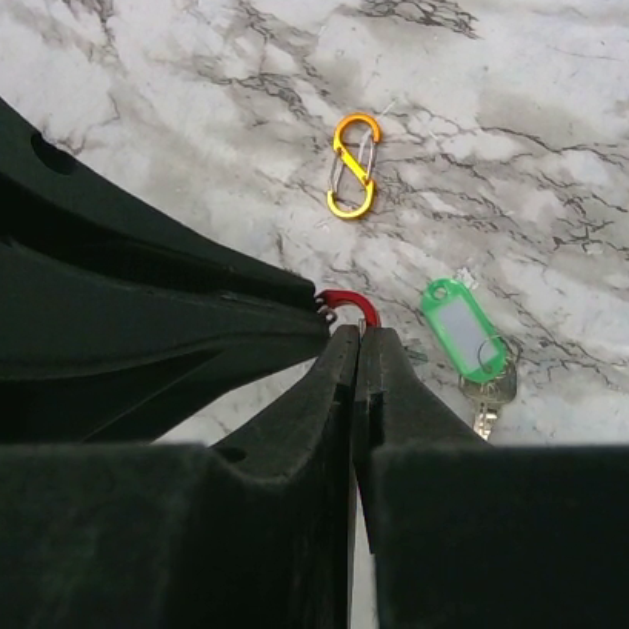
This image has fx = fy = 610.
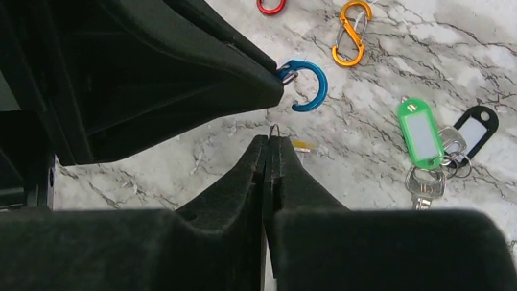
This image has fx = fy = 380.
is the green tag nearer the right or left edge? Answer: right
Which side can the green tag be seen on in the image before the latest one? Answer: right
